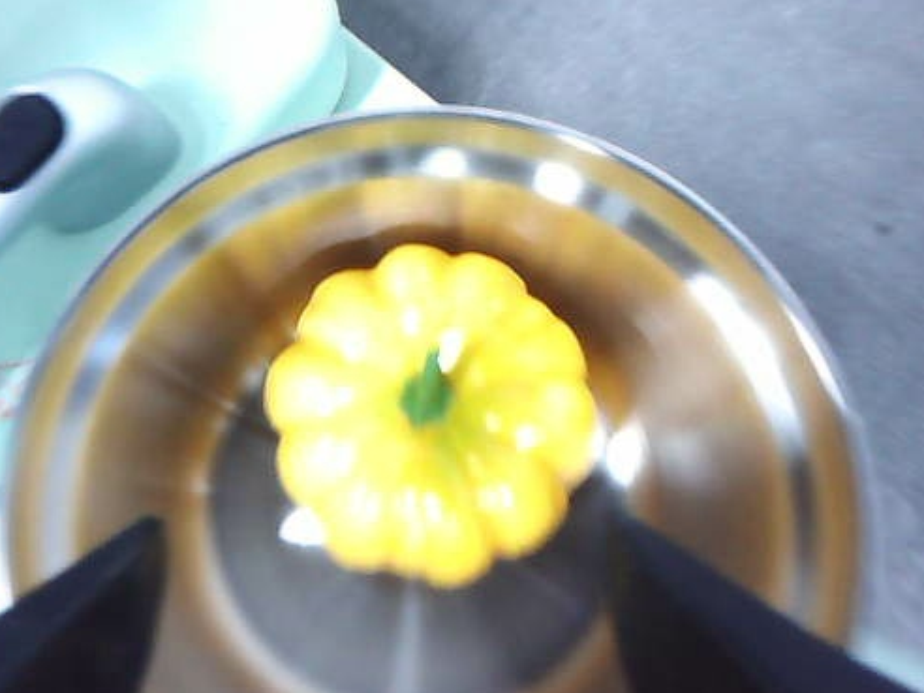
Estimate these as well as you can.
Q1. 11 centimetres wide hole, the pumpkin pass or not
A1. yes

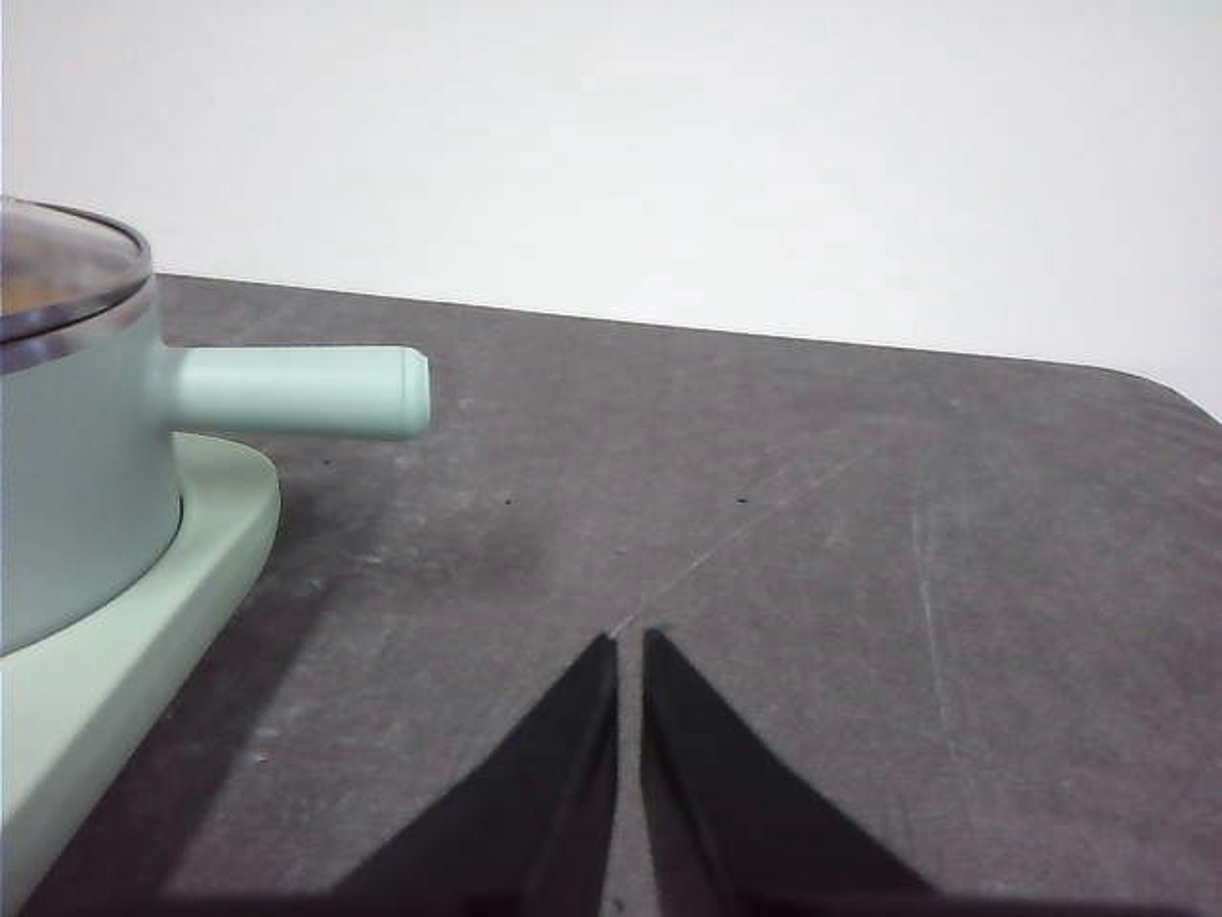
Q2. 5 centimetres wide hole, the handle pass or not
A2. yes

